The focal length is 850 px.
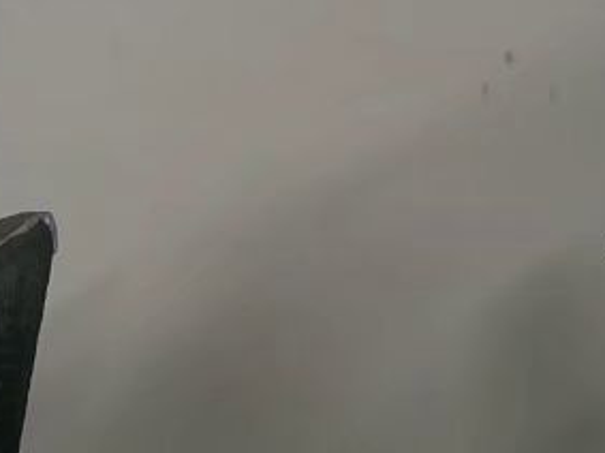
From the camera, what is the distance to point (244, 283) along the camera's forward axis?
0.420ft

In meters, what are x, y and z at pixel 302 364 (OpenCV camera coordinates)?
(0.000, 0.019, 0.122)

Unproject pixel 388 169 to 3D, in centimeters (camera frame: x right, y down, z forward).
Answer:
(1.4, -0.9, 14.0)

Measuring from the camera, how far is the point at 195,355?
0.390ft

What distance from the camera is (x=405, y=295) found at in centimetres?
12.7

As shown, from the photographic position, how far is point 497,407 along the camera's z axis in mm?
114

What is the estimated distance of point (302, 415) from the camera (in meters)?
0.117

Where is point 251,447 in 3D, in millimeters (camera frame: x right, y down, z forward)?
(-7, 29, 113)

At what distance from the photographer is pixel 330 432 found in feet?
0.382

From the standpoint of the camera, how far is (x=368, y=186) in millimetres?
138

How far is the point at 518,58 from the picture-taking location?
14.8cm

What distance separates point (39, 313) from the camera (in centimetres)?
9.4
